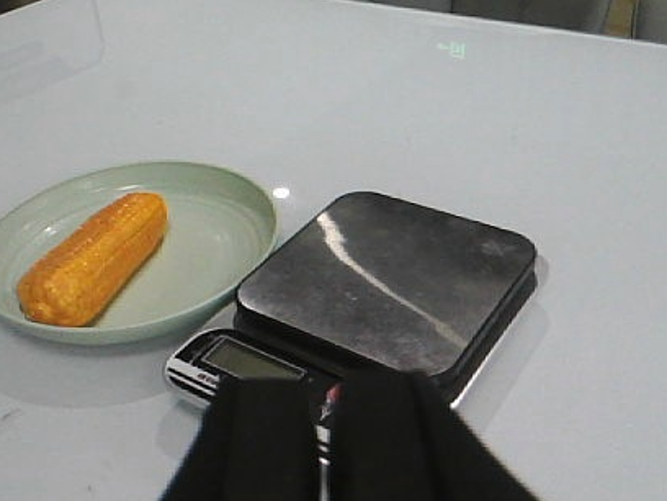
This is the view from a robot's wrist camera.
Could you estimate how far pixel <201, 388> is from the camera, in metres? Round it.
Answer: 0.41 metres.
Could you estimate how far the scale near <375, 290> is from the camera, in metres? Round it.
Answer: 0.45 metres.
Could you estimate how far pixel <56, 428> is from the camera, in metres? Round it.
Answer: 0.43 metres.
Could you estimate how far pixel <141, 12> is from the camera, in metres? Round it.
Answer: 1.00 metres.
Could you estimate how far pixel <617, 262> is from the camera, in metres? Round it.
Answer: 0.53 metres.
